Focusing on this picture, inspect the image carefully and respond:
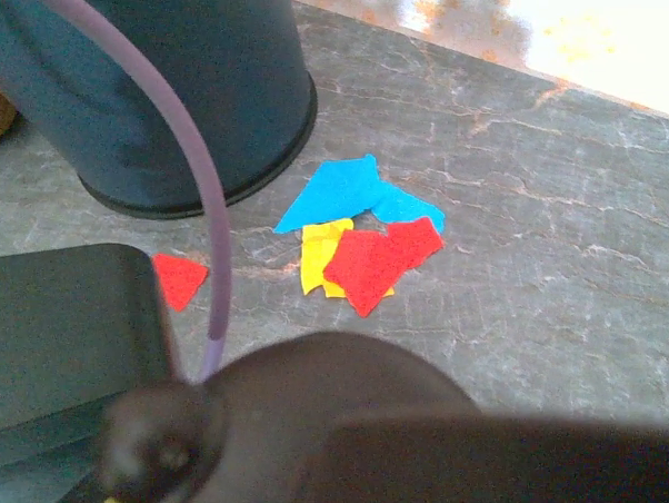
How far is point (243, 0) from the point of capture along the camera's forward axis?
264 mm

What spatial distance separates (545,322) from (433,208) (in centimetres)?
11.4

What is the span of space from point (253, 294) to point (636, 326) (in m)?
0.259

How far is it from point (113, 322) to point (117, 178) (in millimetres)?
270

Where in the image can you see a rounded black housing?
(355, 427)

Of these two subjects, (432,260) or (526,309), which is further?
(432,260)

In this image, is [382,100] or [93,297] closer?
[93,297]

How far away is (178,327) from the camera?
0.313 metres

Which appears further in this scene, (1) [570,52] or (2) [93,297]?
(1) [570,52]

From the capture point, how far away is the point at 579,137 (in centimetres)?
35.3

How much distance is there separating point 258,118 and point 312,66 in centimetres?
14.6

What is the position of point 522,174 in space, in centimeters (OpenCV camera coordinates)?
(15.1, -6.2, 34.2)

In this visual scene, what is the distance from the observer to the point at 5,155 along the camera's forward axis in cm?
42.2

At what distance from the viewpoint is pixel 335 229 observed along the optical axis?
1.093ft

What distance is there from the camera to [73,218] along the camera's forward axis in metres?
0.373

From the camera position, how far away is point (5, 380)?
3.13 inches

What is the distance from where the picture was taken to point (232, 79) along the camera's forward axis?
0.286m

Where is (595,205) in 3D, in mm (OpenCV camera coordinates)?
(198, -35, 321)
